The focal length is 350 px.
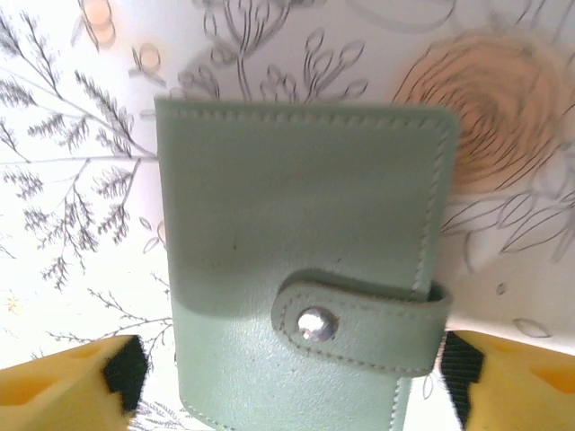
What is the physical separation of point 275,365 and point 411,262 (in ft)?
0.161

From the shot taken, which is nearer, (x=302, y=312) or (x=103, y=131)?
(x=302, y=312)

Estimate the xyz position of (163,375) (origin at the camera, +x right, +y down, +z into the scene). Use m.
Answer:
(-0.053, 0.066, 0.144)

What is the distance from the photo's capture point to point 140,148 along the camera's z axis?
4.40 inches

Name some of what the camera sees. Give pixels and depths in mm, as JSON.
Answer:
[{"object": "card holder", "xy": [296, 259], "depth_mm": 86}]

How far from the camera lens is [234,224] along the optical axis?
0.287ft

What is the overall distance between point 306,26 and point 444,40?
3.3 cm

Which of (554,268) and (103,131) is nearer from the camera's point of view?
(554,268)

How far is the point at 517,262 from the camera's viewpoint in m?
0.092

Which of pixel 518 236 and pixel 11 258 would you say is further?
pixel 11 258

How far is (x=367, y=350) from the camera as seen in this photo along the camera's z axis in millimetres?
87

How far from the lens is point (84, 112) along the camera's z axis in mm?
113

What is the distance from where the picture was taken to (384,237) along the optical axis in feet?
0.260

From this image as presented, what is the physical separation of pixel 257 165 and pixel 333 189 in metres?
0.018

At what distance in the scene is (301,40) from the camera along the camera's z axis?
8.9 cm

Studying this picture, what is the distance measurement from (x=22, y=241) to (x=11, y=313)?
43 millimetres

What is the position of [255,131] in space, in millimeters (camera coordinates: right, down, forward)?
(-8, -19, 79)

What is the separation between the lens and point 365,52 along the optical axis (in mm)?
86
